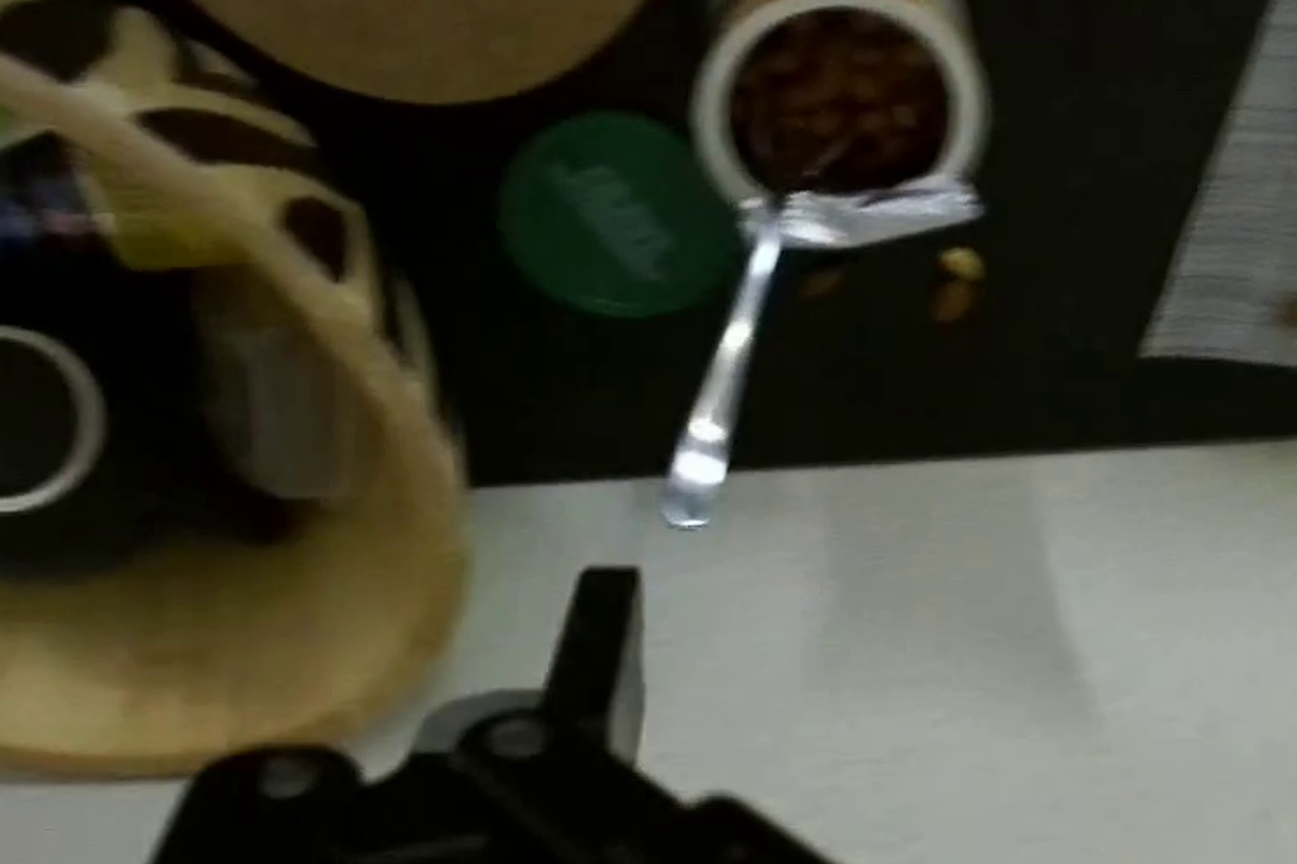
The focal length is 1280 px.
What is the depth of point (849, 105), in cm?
39.5
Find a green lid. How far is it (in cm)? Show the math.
Position in the image: (618, 217)
Endpoints: (547, 128), (673, 311)
Size in pixels = √((673 − 547)² + (311 − 128)²) = 222 px
Real size ≈ 8.4 cm
Distance from the camera = focal length × real size ÷ size in pixels = 1280 × 8.4 ÷ 222 = 48.4 cm
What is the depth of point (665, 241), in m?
0.48
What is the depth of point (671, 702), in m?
0.50
